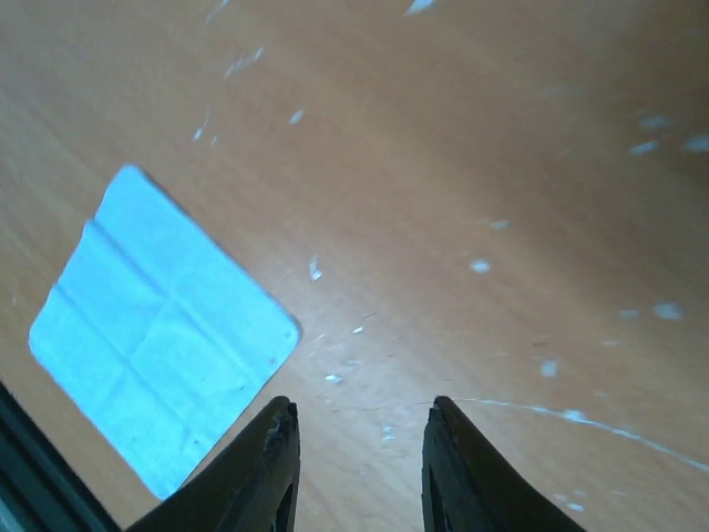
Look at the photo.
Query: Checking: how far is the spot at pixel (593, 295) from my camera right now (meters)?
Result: 0.163 meters
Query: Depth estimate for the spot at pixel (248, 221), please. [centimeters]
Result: 20.8 centimeters
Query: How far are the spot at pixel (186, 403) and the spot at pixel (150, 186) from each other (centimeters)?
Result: 11.6 centimeters
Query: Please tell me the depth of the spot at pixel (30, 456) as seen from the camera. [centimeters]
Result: 27.1 centimeters
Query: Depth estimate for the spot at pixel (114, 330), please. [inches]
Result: 9.5 inches
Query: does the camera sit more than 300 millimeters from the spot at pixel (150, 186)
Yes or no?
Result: No
